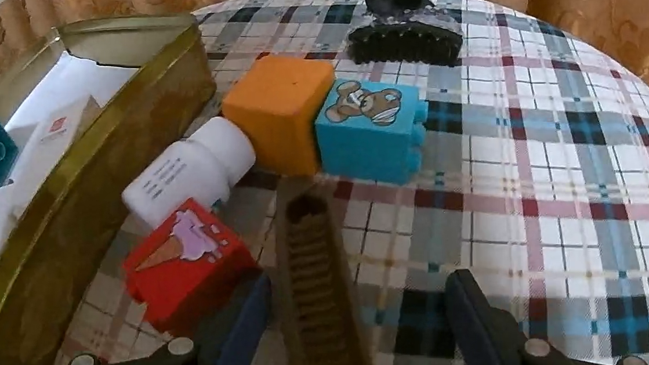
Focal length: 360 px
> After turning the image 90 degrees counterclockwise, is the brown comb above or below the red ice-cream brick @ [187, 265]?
above
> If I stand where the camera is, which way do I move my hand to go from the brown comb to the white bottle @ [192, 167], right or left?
left
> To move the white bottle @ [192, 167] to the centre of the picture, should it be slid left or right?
right
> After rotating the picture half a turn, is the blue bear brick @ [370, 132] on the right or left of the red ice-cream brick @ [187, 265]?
left
